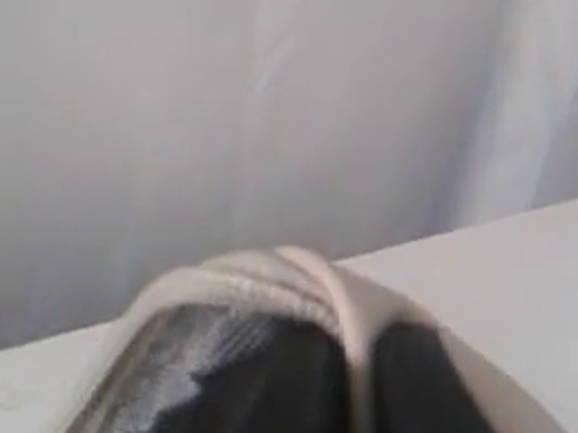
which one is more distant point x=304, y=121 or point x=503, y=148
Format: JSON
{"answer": "point x=503, y=148"}
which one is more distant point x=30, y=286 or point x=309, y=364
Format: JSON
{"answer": "point x=30, y=286"}
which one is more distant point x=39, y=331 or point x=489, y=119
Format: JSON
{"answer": "point x=489, y=119"}
